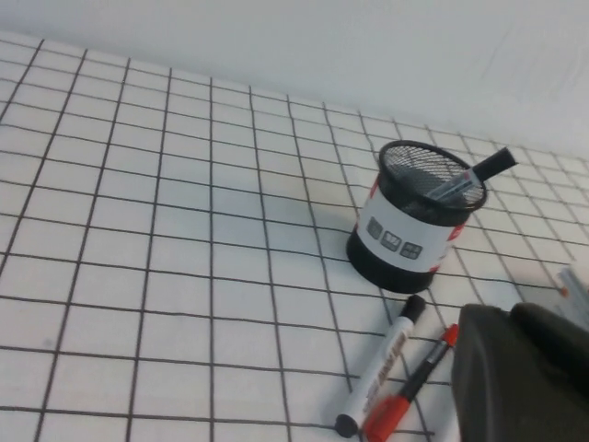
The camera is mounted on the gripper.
**Report the depth value at the point at <165, 377>. Use a full sentence.**
From the look of it, the point at <165, 377> is 355 millimeters from the camera.

**What depth would a depth sensor at the camera report for the point at <502, 129>? Use a full sentence.**
The depth of the point at <502, 129> is 783 millimeters.

**Is the point at <371, 221> nearer to the camera than the point at <524, 133>, or the other way round? Use a full sentence.**
Looking at the point at <524, 133> and the point at <371, 221>, the camera sits closer to the point at <371, 221>.

**Looking at this photo, what's the depth of the point at <411, 397>? Use a full sentence.**
From the lens, the point at <411, 397> is about 382 millimeters away.

**Need depth of the point at <449, 17> from the camera. Use a full sentence.**
Seen from the camera, the point at <449, 17> lies at a depth of 671 millimeters.

